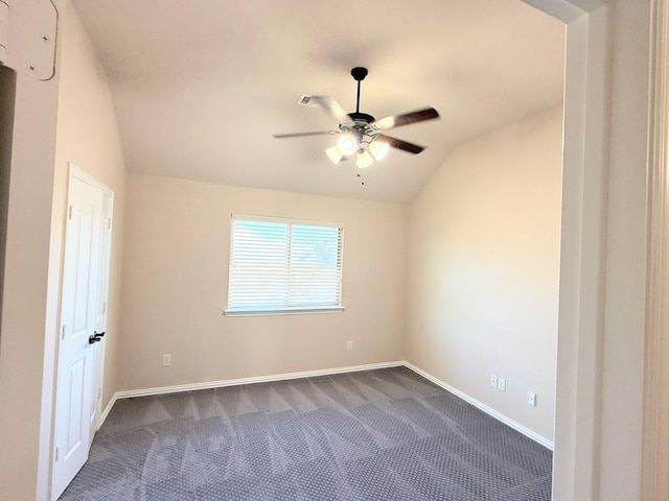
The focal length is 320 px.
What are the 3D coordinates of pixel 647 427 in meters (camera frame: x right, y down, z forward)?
(0.57, 0.32, 0.59)

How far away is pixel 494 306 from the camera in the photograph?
3430 millimetres

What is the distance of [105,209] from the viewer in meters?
2.81

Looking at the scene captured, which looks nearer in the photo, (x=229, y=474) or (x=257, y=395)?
(x=229, y=474)

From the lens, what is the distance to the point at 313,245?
14.6ft

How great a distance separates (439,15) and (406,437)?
3.25 metres

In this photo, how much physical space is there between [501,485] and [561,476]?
2.14 metres

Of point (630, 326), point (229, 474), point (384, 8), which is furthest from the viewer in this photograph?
point (229, 474)

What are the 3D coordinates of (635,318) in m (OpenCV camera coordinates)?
(0.56, 0.13, 0.61)

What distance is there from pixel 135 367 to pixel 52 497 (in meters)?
1.66

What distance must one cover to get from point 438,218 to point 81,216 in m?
3.76

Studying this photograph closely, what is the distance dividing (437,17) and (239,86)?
154cm

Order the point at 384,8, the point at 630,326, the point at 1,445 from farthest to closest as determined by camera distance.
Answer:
the point at 384,8 > the point at 630,326 > the point at 1,445

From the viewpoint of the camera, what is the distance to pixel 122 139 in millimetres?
3184

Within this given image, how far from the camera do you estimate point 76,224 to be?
86.7 inches

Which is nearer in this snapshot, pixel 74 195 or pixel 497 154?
pixel 74 195

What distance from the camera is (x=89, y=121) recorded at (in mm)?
2309

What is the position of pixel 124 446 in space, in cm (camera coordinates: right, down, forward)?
(-173, 162, 268)

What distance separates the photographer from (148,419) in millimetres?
3115

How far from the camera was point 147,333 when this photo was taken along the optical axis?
3621 millimetres

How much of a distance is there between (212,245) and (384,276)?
7.96 ft

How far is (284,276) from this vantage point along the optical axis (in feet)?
14.1
